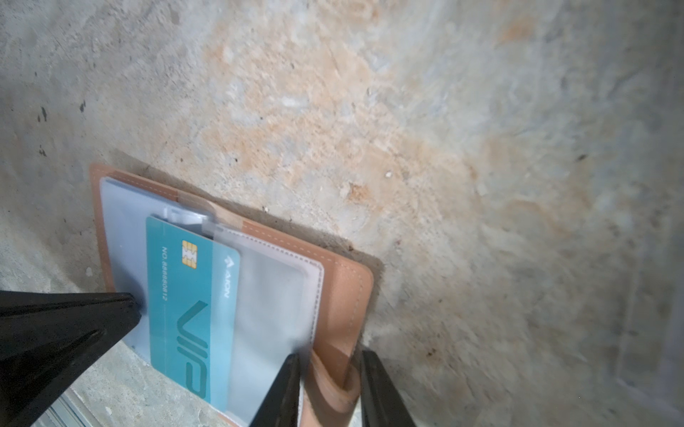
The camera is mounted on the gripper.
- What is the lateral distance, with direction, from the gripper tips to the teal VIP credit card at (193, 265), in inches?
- Looks like 2.7 inches to the left.
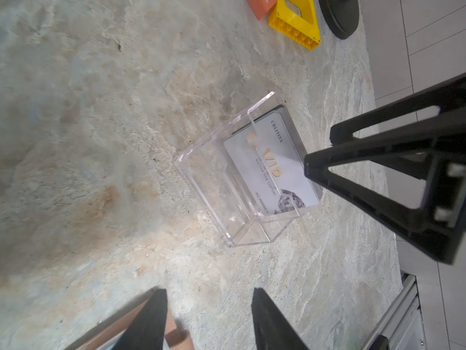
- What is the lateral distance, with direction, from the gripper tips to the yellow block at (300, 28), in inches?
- Looks like 4.8 inches to the right.
